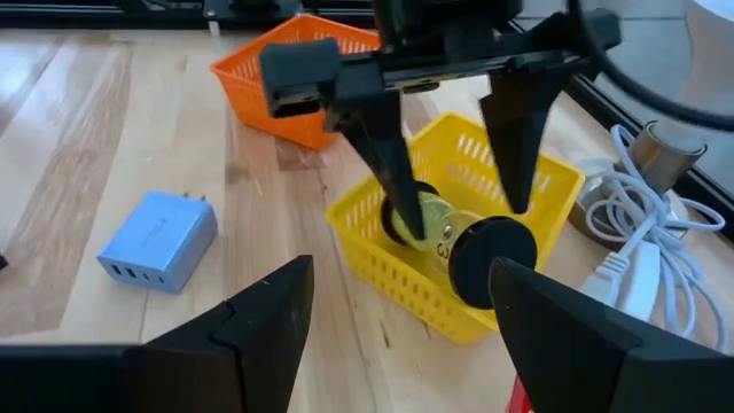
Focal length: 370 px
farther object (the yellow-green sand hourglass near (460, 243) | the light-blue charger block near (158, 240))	The light-blue charger block
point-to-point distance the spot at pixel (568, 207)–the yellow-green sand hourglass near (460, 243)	10 centimeters
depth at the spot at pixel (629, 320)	7 centimeters
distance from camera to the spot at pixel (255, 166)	31 centimeters
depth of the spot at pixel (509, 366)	22 centimeters
